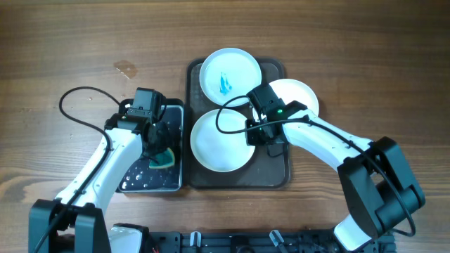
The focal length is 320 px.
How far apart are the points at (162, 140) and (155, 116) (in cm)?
10.2
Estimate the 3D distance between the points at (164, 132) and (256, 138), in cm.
22.9
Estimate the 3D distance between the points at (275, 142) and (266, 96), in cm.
16.0
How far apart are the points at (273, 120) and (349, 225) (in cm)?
24.4
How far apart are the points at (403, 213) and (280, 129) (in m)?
0.260
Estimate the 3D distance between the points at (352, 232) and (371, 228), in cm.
14.9
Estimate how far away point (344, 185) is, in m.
0.470
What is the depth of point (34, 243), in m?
0.423
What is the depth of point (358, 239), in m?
0.596
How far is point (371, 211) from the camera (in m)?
0.450
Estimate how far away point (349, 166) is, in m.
0.456
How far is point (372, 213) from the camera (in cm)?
45.0
